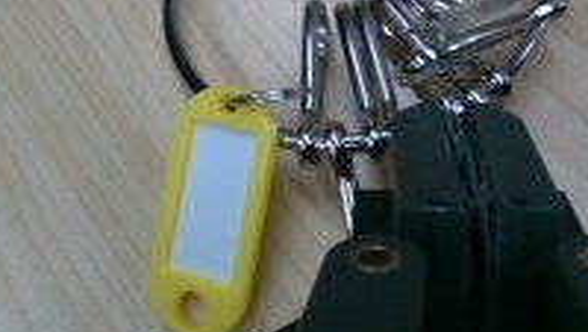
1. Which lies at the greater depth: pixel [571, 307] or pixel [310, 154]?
Pixel [310, 154].
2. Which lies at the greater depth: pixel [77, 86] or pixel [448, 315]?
Pixel [77, 86].
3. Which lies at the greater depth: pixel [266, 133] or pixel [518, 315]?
Pixel [266, 133].
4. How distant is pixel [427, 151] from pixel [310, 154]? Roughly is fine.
37mm.
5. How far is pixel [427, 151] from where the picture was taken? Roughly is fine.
91mm.
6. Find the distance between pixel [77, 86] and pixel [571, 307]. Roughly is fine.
119mm.
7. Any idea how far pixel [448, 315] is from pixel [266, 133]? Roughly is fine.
56mm.
